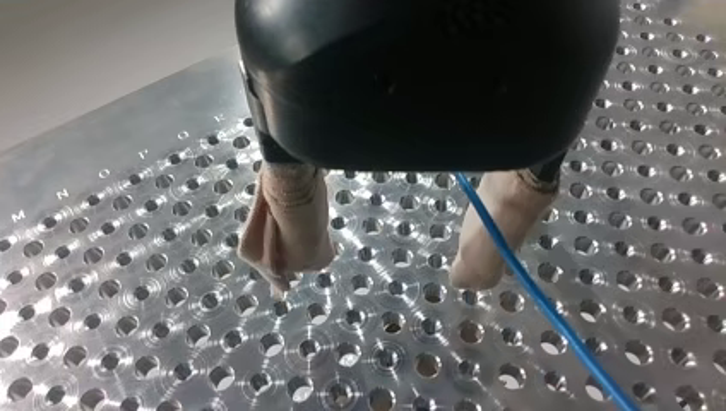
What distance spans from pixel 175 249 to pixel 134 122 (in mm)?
88

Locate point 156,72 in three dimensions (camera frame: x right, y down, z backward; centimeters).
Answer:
(-11.8, -8.3, -29.1)

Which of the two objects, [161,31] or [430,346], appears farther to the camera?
[161,31]

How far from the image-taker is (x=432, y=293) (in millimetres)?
200

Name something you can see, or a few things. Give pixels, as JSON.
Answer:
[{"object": "cable", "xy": [531, 290]}]

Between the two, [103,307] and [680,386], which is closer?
[680,386]

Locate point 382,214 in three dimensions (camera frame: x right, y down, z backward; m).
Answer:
(0.006, -0.003, -0.221)

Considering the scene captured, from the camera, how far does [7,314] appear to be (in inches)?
8.03

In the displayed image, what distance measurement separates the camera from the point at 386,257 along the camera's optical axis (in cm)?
20.8

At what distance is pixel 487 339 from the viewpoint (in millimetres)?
185

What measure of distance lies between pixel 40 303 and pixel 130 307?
0.124ft

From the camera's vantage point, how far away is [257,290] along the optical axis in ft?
0.667

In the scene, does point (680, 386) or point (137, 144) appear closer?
point (680, 386)

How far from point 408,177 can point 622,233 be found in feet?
0.296

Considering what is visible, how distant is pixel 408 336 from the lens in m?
0.188

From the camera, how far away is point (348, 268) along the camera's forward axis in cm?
20.7

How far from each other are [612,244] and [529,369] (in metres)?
0.064

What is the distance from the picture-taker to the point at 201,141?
255 mm
